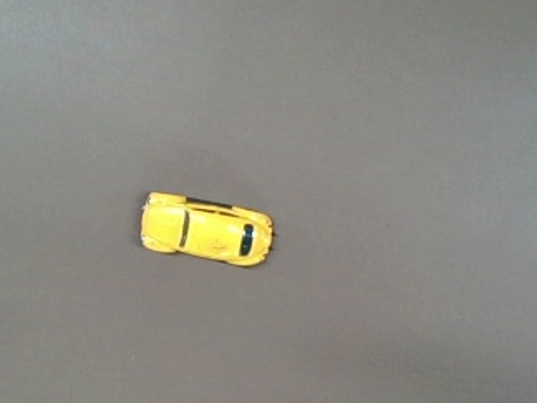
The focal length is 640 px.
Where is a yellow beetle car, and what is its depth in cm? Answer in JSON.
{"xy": [196, 228], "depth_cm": 50.2}
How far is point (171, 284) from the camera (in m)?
0.548
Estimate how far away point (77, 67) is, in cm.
51.8
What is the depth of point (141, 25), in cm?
51.2
